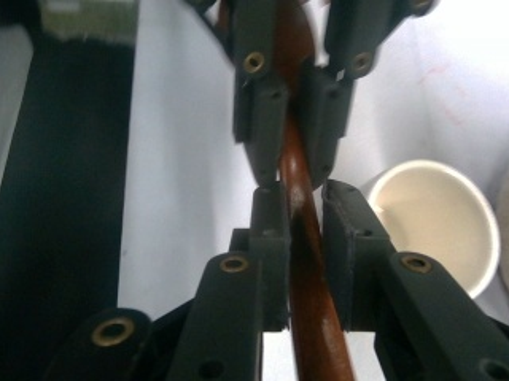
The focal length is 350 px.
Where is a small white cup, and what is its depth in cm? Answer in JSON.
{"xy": [431, 207], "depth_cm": 17.8}
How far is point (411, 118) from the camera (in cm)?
24.4
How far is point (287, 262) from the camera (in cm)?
7.5
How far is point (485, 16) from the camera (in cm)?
28.5
